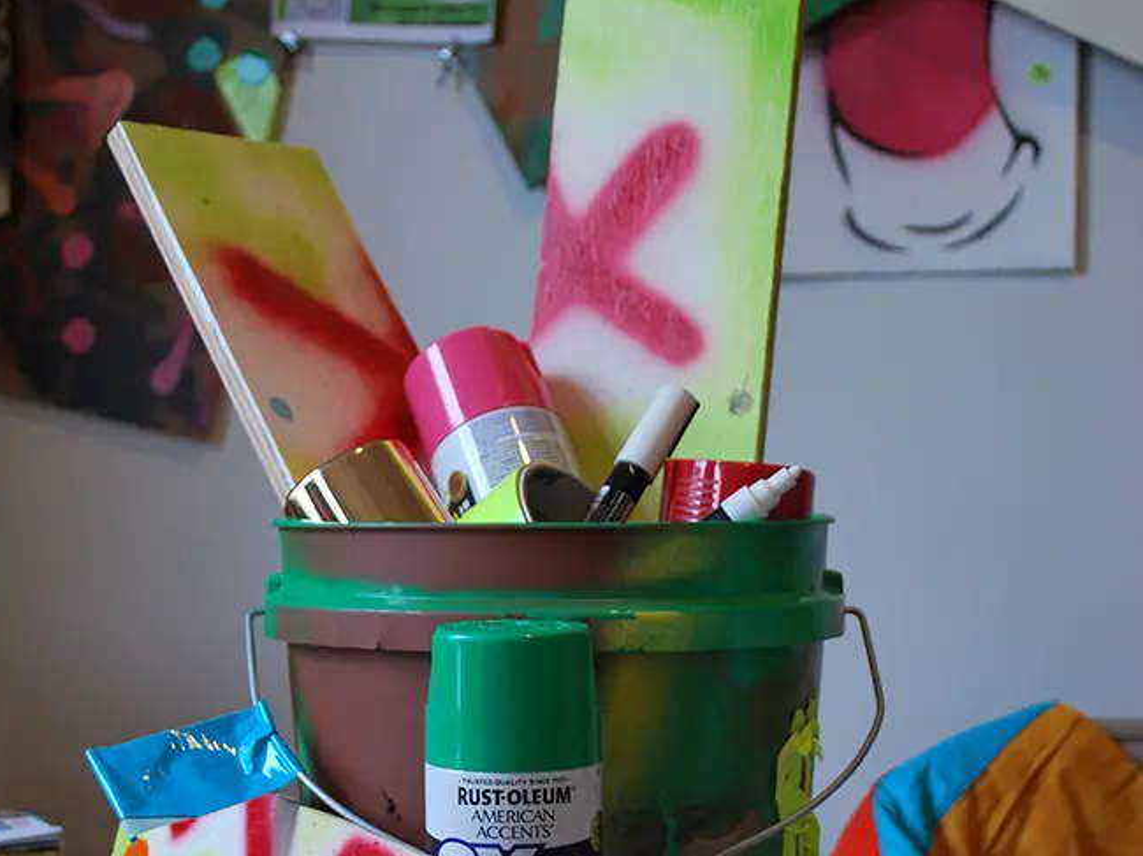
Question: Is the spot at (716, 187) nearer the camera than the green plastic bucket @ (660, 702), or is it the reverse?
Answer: the green plastic bucket @ (660, 702)

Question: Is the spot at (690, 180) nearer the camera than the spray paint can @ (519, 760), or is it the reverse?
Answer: the spray paint can @ (519, 760)

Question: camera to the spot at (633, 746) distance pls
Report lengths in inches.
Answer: 40.8 in

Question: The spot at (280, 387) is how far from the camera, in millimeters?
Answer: 1186 mm

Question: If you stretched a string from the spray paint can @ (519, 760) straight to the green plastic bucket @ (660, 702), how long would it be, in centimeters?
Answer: 11.2 cm

